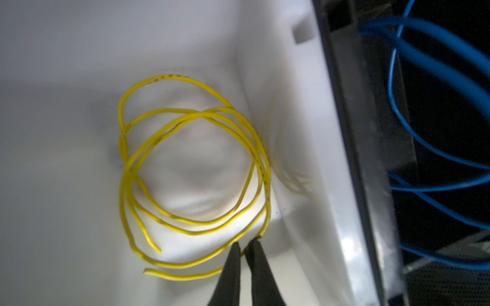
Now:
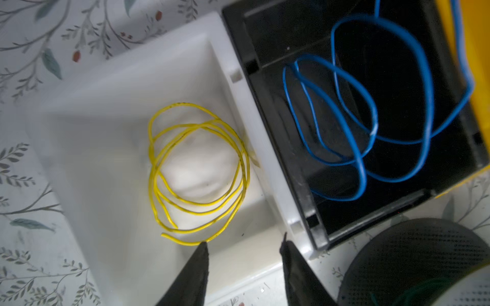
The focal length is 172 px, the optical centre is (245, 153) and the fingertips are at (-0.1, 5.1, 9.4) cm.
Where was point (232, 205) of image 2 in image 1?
[247, 228]
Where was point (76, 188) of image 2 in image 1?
out of view
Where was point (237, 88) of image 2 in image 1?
[301, 55]
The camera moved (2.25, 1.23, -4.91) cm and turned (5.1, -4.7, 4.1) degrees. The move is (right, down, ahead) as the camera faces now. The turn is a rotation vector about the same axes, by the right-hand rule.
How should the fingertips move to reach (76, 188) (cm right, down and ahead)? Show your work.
In image 1: out of view, so can't triangulate
Depth by eye: about 9.8 cm
Right of the camera: about -9.6 cm
Down from the camera: about 1.8 cm
Offset = (right, down, depth) - fingertips = (-9.6, 1.8, 9.8) - (-0.1, 5.1, 9.4) = (-9.5, -3.3, 0.4) cm
Between the fingers? no
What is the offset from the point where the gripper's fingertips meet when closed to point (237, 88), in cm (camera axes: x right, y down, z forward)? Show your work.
In image 1: (301, 55)
Lens distortion: small
Without the rotation = (301, 55) rotated by (-5.1, 4.7, -4.1) degrees = (307, 68)
Disparity in x = 307 - 237 = 70 px
Pixels from centre = 307 - 245 = 62 px
Depth = (focal length * move right - pixels from centre * move ahead) / disparity = (172 * 2.25 - 62 * (-4.91)) / 70 = (387 - (-304.42)) / 70 = 691.42 / 70 = 9.9 cm
Right of the camera: about -0.4 cm
Down from the camera: about -3.5 cm
Offset = (right, down, depth) - fingertips = (-0.4, -3.5, 9.9) - (-0.1, 5.1, 9.4) = (-0.3, -8.6, 0.5) cm
Between the fingers? no
